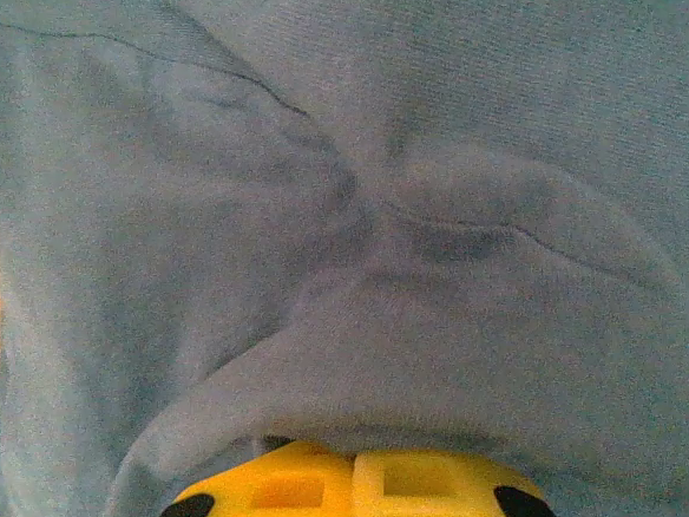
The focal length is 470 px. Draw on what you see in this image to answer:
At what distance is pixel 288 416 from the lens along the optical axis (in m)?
0.082

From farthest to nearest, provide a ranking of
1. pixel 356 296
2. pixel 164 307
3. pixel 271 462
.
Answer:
1. pixel 164 307
2. pixel 356 296
3. pixel 271 462

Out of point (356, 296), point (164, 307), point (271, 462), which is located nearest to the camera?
point (271, 462)

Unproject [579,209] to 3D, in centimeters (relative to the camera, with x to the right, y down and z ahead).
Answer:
(4.5, -0.9, 8.7)

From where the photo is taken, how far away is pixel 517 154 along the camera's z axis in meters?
0.091

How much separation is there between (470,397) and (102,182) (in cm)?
10.2

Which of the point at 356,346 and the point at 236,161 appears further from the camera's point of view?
the point at 236,161

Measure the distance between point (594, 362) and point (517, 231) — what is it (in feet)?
0.095

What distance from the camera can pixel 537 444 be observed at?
85 mm

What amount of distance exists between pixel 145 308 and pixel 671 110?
4.81 inches

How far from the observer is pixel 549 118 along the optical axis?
88 millimetres

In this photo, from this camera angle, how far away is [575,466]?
0.087 m

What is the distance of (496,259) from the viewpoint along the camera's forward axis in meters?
0.093

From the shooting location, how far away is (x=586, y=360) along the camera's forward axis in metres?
0.088

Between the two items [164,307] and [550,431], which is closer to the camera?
[550,431]

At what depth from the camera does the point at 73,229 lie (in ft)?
0.387

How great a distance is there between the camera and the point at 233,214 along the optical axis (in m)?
0.113

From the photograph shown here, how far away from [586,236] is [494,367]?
0.030 metres

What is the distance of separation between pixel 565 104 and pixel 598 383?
53 millimetres

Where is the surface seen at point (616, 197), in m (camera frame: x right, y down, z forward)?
(0.051, -0.011, 0.087)

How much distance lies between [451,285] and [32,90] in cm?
11.3

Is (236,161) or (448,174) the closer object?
(448,174)

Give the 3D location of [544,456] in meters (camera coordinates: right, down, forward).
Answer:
(0.038, 0.038, 0.087)
